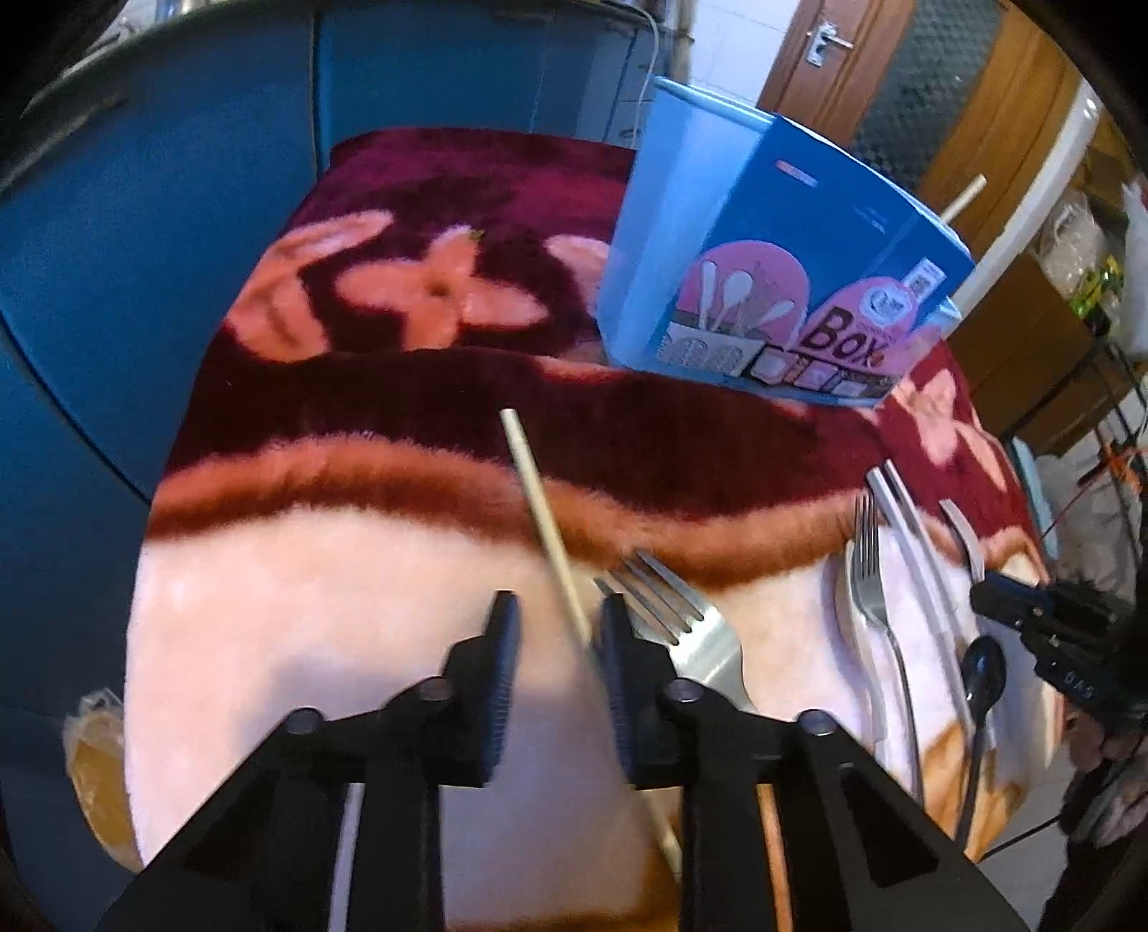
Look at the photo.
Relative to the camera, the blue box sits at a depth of 12.7 centimetres.
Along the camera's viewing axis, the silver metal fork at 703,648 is 12.6 centimetres out.
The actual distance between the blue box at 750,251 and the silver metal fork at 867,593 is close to 14.1 centimetres.
